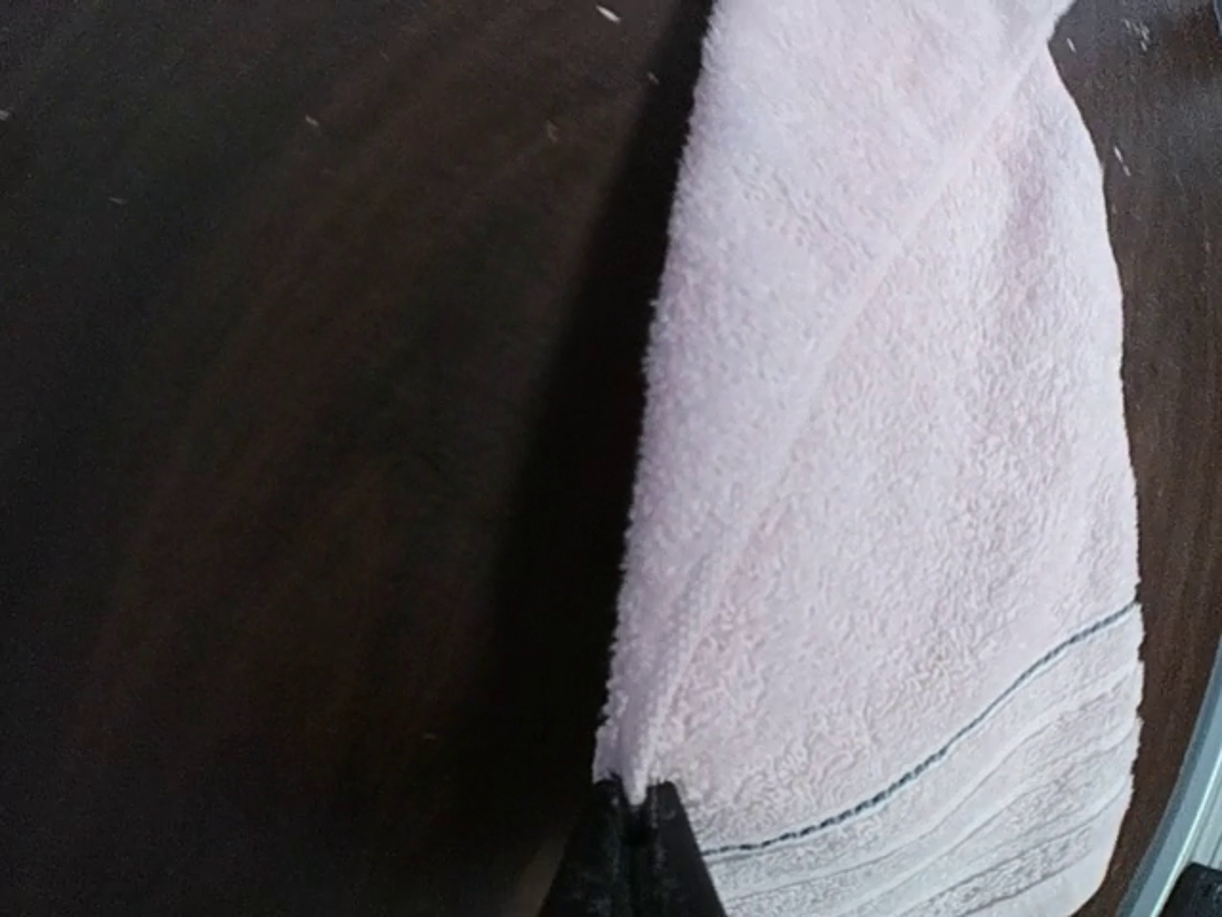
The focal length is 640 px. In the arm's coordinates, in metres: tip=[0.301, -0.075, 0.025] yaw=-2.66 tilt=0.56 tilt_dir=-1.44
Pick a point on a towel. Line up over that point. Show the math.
Towel: at (875, 669)
Where the gripper would land: (613, 771)
Error right in the image ≈ 0.049 m
Error up in the image ≈ 0.018 m
Image right, in the arm's axes = (cos(yaw), sin(yaw)) = (cos(-2.66), sin(-2.66)) = (-0.886, -0.463)
Image up, in the arm's axes = (-sin(yaw), cos(yaw)) = (0.463, -0.886)
Move = error right · image right + error up · image up = 0.049 · (-0.886, -0.463) + 0.018 · (0.463, -0.886) = (-0.035, -0.039) m
Goal = tip + move = (0.301, -0.075) + (-0.035, -0.039) = (0.266, -0.114) m
Distance to move = √((-0.035)² + (-0.039)²) = 0.052 m
Lined up before the move (within 0.02 m)? 0.052 ≥ 0.02, so no
